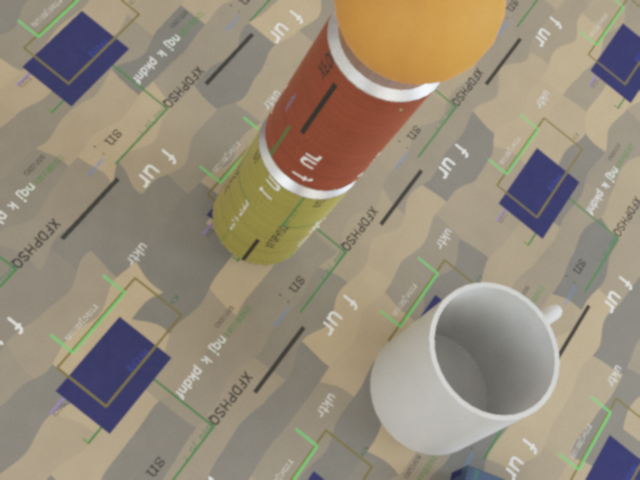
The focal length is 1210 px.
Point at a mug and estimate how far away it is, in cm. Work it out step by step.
Pixel: (475, 361)
Opposite edges: (376, 411), (556, 319)
Apparent size = √((556 − 376)² + (411 − 319)²) = 202 px
Actual size ≈ 13.2 cm
Depth = focal length × actual size / apparent size = 1210 × 13.2 / 202 = 79.1 cm
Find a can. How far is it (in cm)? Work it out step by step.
Pixel: (336, 115)
Opposite edges: (290, 79), (385, 145)
Apparent size = √((385 − 290)² + (145 − 79)²) = 116 px
Actual size ≈ 6.4 cm
Depth = focal length × actual size / apparent size = 1210 × 6.4 / 116 = 66.8 cm
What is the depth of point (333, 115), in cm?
63.3
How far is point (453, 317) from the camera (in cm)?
80.5
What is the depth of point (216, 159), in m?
0.836
